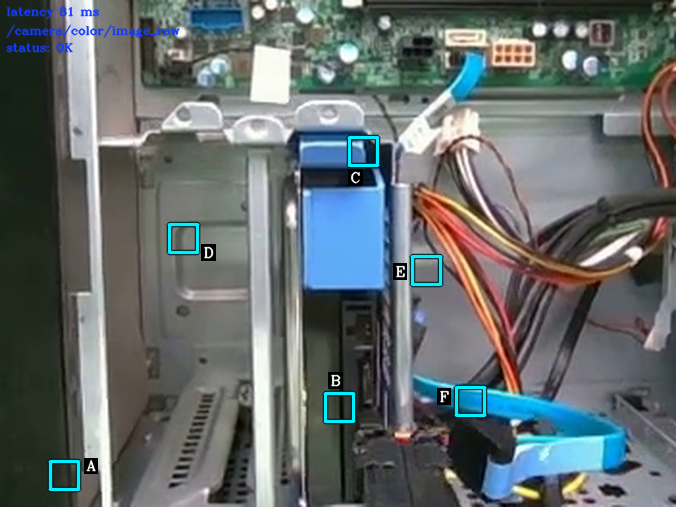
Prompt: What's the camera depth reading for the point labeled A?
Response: 186mm.

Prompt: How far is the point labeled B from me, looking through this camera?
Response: 209mm.

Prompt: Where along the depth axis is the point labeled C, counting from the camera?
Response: 189mm.

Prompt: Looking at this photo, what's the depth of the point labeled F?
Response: 256mm.

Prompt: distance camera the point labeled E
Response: 359mm.

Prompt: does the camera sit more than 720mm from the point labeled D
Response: No.

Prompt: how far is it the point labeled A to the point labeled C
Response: 106mm.

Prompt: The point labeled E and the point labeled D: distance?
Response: 114mm.

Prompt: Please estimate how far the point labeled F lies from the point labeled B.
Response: 64mm.

